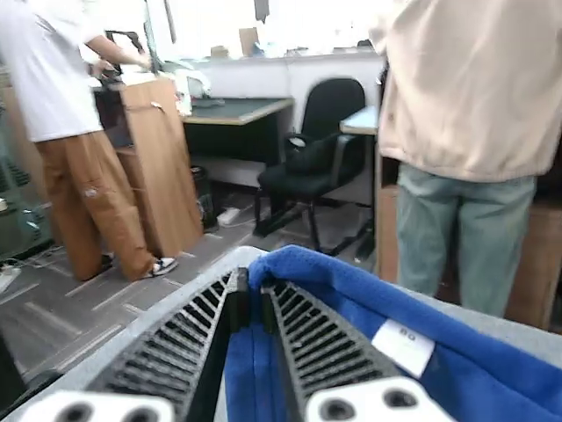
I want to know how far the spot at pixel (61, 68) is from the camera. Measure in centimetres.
153.9 centimetres.
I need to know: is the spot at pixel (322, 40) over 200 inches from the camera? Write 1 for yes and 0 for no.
0
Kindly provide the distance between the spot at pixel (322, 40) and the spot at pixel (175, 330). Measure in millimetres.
2217 millimetres.
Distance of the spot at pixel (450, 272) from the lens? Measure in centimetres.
116.2 centimetres.
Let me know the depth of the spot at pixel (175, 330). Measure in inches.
3.9 inches.
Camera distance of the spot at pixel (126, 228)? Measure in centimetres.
181.0 centimetres.
